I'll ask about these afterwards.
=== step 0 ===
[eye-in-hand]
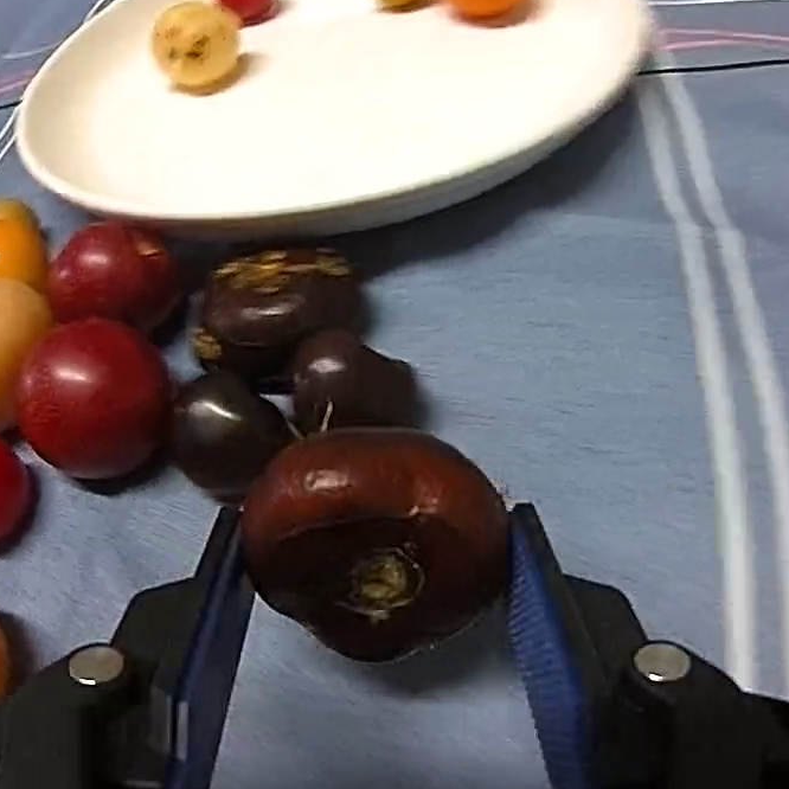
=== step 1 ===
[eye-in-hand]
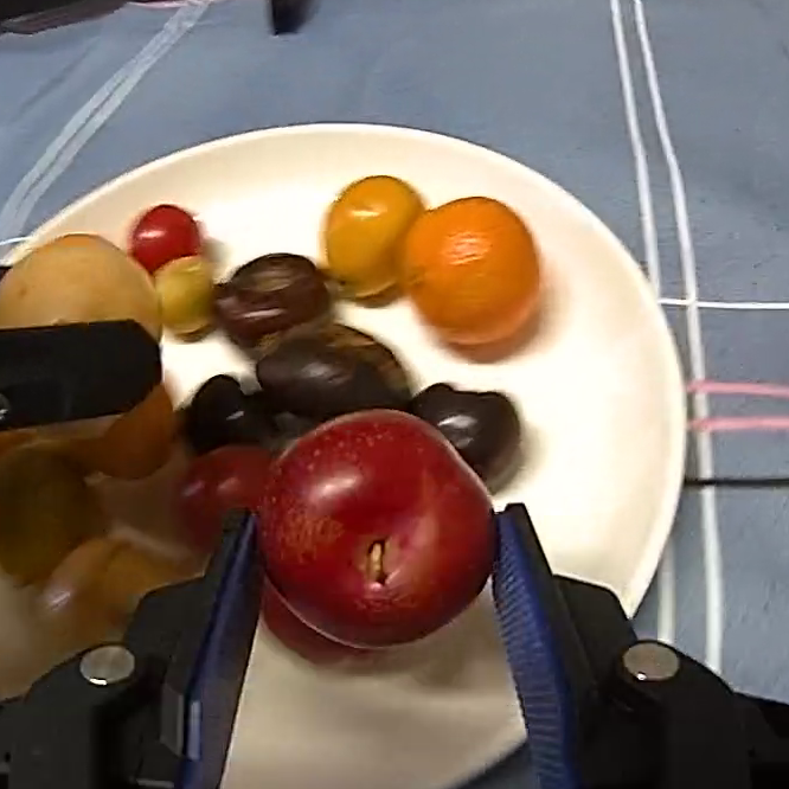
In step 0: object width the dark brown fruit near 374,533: 39 millimeters
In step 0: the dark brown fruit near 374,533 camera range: 97 millimeters
